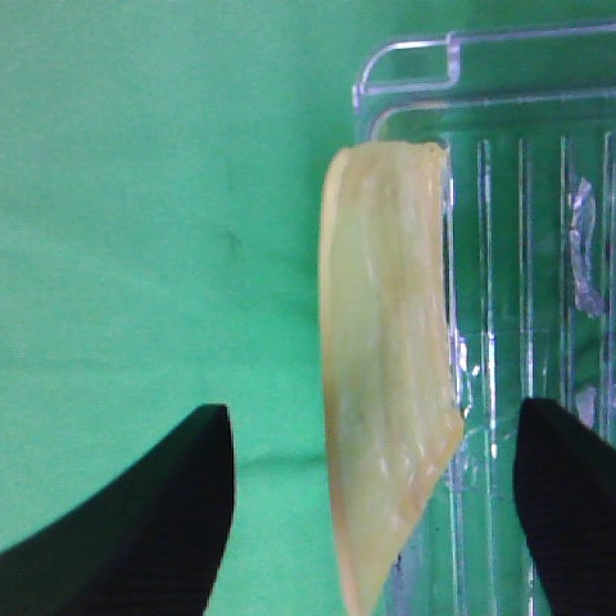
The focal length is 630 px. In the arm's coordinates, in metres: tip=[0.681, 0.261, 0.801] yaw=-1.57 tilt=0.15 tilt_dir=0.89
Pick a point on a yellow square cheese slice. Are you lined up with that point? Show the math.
Yellow square cheese slice: at (386, 322)
Going straight down, the gripper lands at: (372, 433)
Offset right in the image ≈ 0.001 m
Offset up in the image ≈ 0.017 m
Image right, in the arm's axes = (cos(yaw), sin(yaw)) = (cos(-1.57), sin(-1.57)) = (0.001, -1.000)
Image up, in the arm's axes = (-sin(yaw), cos(yaw)) = (1.000, 0.001)
Move = offset right × image right + offset up × image up = 0.001 × (0.001, -1.000) + 0.017 × (1.000, 0.001) = (0.017, -0.001) m
Target = tip + move = (0.681, 0.261) + (0.017, -0.001) = (0.698, 0.260) m
Length of the move = √(0.017² + (-0.001)²) = 0.017 m
Lined up (within 0.02 m)? 0.017 < 0.02, so yes
